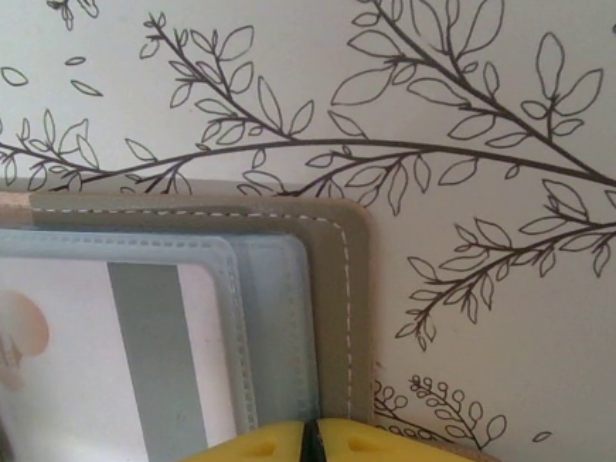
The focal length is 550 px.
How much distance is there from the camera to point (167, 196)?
91 millimetres

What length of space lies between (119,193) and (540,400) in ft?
0.247

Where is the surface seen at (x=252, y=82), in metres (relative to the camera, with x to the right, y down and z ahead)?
(-0.008, -0.022, 0.081)

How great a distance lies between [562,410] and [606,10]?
0.057 meters

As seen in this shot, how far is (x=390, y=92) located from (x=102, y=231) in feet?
0.166

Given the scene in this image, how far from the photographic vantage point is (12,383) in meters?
0.104

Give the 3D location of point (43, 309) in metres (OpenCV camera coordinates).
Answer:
(-0.046, 0.014, 0.096)

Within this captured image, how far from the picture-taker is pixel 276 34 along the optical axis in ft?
0.257

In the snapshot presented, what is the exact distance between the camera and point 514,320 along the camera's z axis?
0.268 ft

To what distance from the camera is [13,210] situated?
0.321ft

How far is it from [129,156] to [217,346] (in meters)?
0.034

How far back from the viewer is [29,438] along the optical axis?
10.8cm

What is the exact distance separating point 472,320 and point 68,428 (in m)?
0.077

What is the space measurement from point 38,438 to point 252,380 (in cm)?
5.0

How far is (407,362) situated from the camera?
3.48 inches

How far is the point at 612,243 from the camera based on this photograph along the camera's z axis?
0.075 metres

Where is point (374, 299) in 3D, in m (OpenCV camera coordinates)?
(0.010, 0.011, 0.087)

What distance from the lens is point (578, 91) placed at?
2.77 inches
